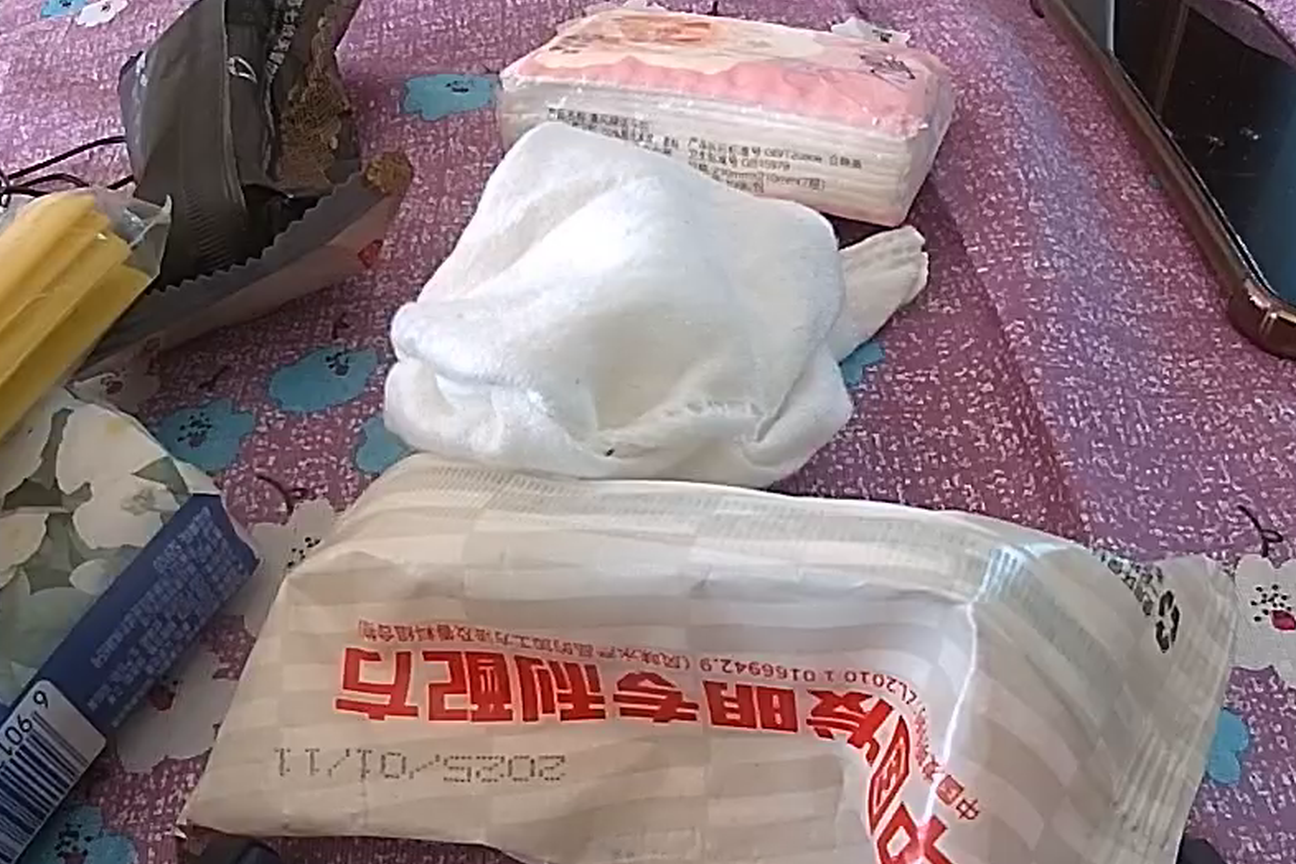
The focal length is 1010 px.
[request] After a 180-degree roll of the camera about its lens axis, is the pink pack pictured to the left or right of the phone?
[reply] right
[request] A tight bounding box around the phone must grow to also include the white packet seen at [729, 719]. Which side edge has to be pushed outward, the right or left one?
[reply] left
[request] With scissors working up from the picture's bottom, which of the phone or the white packet seen at [729, 719] do they reach first?
[reply] the white packet
[request] First claim: the white packet seen at [729, 719] is not nearer the camera than the phone. Second claim: the phone is not nearer the camera than the white packet seen at [729, 719]. Which is mistaken, the first claim or the second claim?
[reply] the first claim
[request] Would a student be correct in claiming the camera is closer to the white packet seen at [729, 719] than to the phone?
[reply] yes
